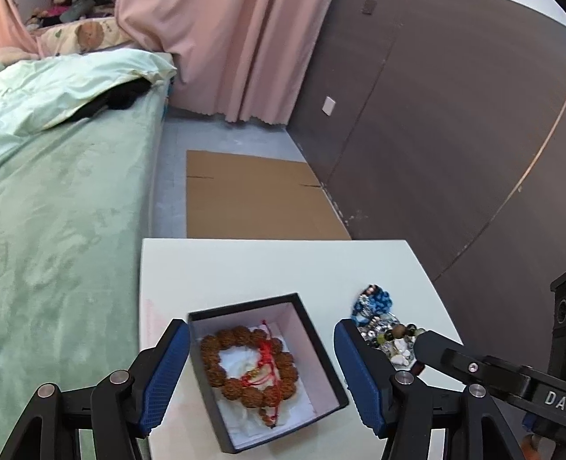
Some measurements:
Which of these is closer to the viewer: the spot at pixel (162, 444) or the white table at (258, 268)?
the spot at pixel (162, 444)

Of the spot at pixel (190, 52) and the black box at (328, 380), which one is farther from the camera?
the spot at pixel (190, 52)

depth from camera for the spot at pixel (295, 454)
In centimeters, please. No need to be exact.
around 18 centimeters

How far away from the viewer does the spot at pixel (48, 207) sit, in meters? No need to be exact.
around 0.28 meters

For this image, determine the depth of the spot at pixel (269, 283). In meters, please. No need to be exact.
around 0.32 meters

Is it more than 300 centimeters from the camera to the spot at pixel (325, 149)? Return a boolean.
false

